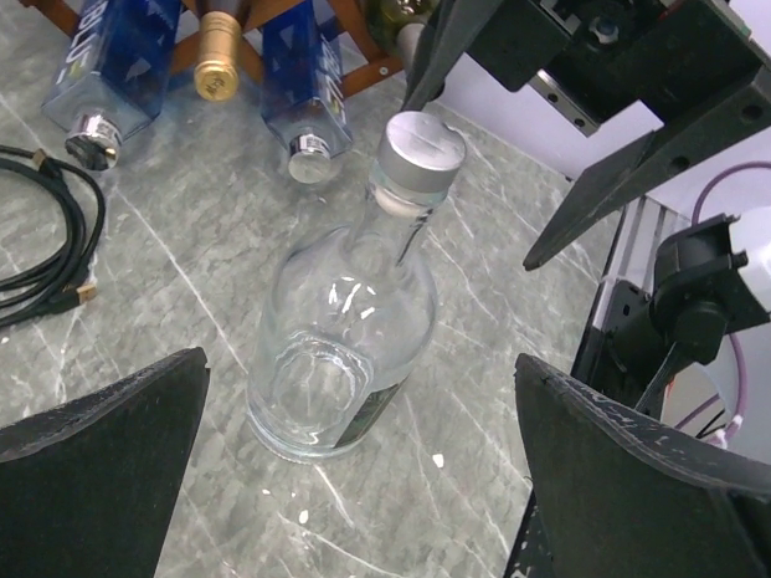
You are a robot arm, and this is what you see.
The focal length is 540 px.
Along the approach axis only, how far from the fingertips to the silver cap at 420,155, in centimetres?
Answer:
8.6 centimetres
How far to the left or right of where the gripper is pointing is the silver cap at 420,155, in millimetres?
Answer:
right 20 millimetres
